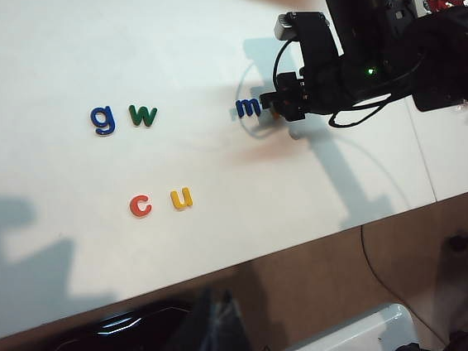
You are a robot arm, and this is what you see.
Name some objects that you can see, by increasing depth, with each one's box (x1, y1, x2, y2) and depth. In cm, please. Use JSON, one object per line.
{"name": "red letter c", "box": [130, 195, 151, 217], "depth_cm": 42.7}
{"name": "yellow letter u", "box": [170, 187, 193, 209], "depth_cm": 44.9}
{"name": "green letter w", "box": [129, 105, 157, 127], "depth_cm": 45.2}

